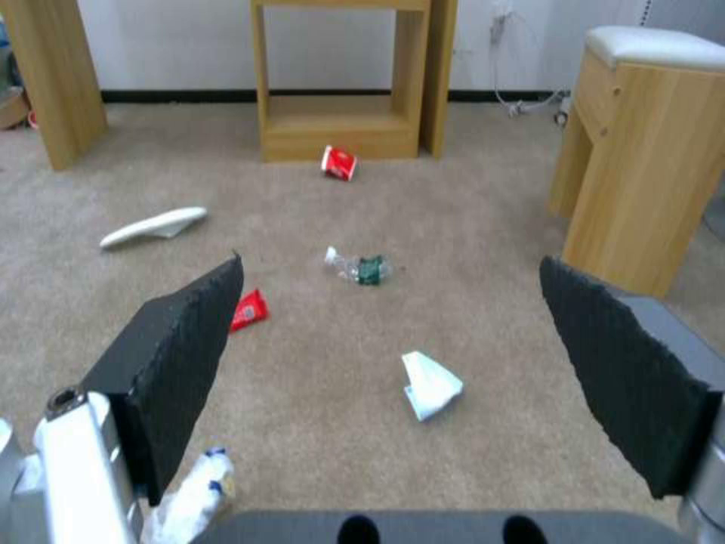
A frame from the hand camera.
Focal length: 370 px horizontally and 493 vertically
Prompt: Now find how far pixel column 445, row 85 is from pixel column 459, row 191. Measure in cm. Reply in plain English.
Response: About 31cm.

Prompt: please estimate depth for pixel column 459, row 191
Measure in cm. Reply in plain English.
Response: It's roughly 124cm from the lens.

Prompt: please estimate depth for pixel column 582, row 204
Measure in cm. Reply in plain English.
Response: Somewhere near 83cm.

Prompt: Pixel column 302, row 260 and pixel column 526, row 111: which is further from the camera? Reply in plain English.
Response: It would be pixel column 526, row 111.

